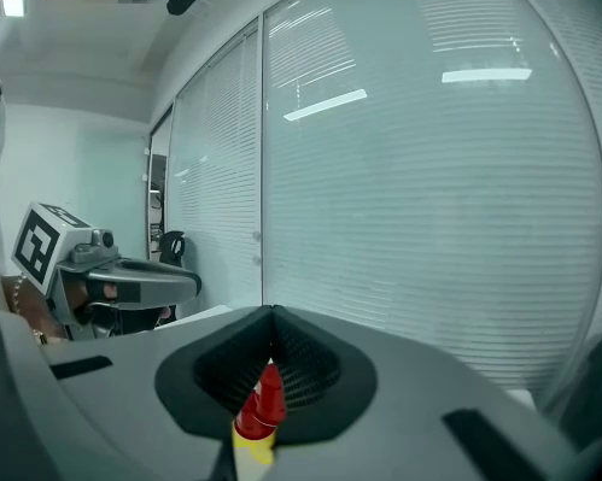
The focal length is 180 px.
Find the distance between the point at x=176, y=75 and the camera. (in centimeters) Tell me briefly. Along the camera's viewing axis, the point at x=176, y=75 is 106.7 centimeters out.
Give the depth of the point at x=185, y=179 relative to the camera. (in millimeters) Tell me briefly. The estimated depth of the point at x=185, y=179 from the camera is 1016 millimeters.
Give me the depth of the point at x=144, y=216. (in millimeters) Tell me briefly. The point at x=144, y=216 sits 1705 millimeters from the camera.
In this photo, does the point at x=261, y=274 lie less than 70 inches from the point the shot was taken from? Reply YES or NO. YES
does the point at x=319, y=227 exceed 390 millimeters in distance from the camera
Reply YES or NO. YES
